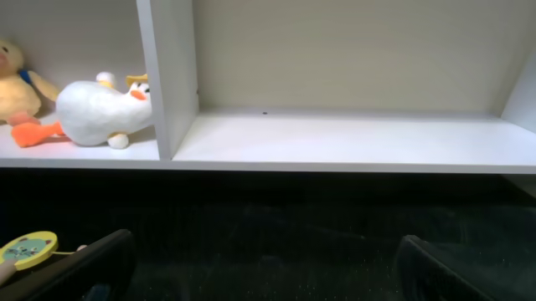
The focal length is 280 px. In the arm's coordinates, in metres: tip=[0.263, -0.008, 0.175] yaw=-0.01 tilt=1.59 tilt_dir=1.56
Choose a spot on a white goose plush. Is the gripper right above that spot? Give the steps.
White goose plush: at (103, 114)
Going straight down, the gripper lands: below the image
Gap right in the image ≈ -0.197 m
Gap up in the image ≈ 0.228 m
Image right, in the arm's axes = (cos(yaw), sin(yaw)) = (cos(-0.01), sin(-0.01)) = (1.000, -0.010)
Image up, in the arm's axes = (-sin(yaw), cos(yaw)) = (0.010, 1.000)
Move = gap right × image right + gap up × image up = -0.197 × (1.000, -0.010) + 0.228 × (0.010, 1.000) = (-0.195, 0.230) m
Target = tip + move = (0.263, -0.008) + (-0.195, 0.230) = (0.068, 0.222) m
Length of the move = √((-0.195)² + 0.230²) = 0.302 m
Lined up (within 0.02 m)? 0.302 ≥ 0.02, so no
